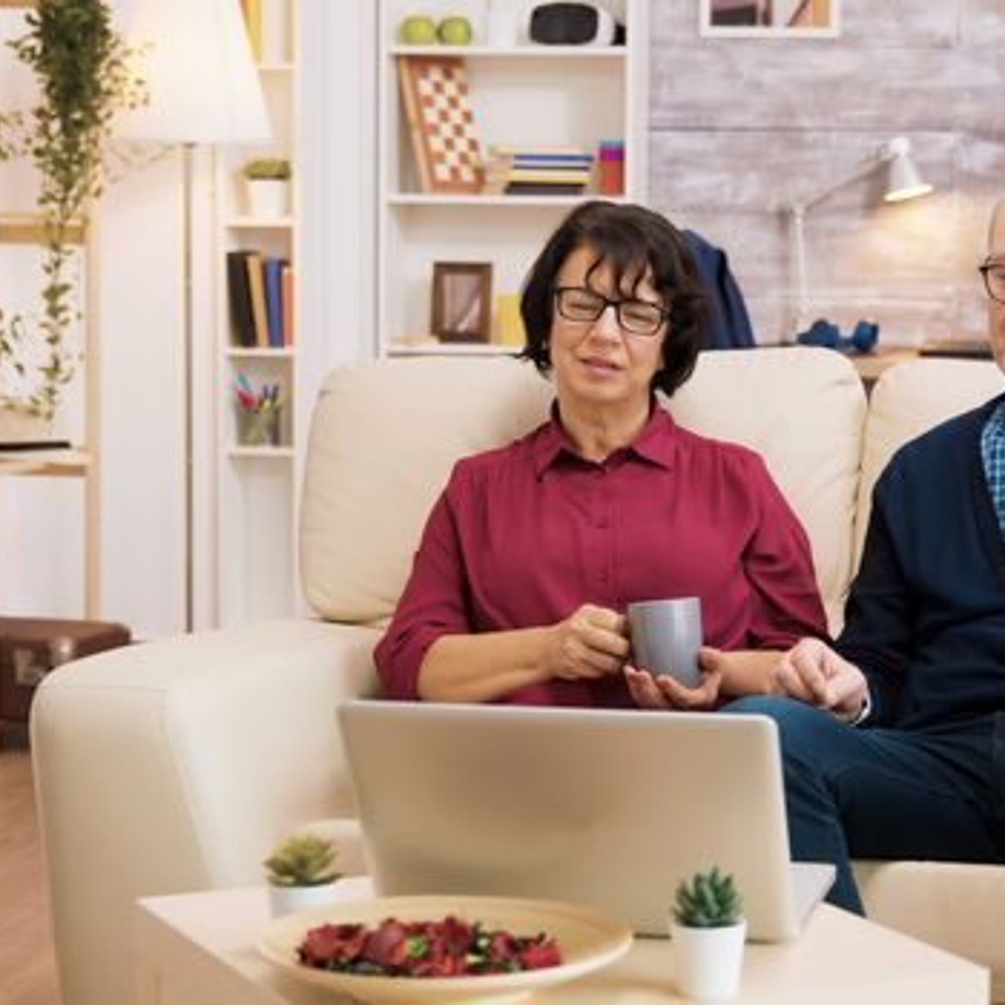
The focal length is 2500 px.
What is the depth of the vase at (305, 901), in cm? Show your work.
Edge pixels: (267, 898), (343, 893)
Physical span ≈ 5.9 cm
Apparent span = sqrt((343 - 267)^2 + (898 - 893)^2) = 76 px
Depth = focal length * physical span / apparent span = 2500 * 5.9 / 76 = 194.1 cm
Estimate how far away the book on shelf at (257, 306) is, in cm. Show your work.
Edge pixels: (254, 253), (260, 347)
Physical span ≈ 24.6 cm
Apparent span = sqrt((260 - 254)^2 + (347 - 253)^2) = 94 px
Depth = focal length * physical span / apparent span = 2500 * 24.6 / 94 = 654.3 cm
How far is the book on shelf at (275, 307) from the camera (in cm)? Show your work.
Edge pixels: (273, 257), (275, 347)
Physical span ≈ 23.5 cm
Apparent span = sqrt((275 - 273)^2 + (347 - 257)^2) = 90 px
Depth = focal length * physical span / apparent span = 2500 * 23.5 / 90 = 652.8 cm
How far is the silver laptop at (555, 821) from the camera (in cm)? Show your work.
Edge pixels: (368, 858), (832, 874)
Physical span ≈ 35.1 cm
Apparent span = sqrt((832 - 368)^2 + (874 - 858)^2) = 464 px
Depth = focal length * physical span / apparent span = 2500 * 35.1 / 464 = 189.1 cm
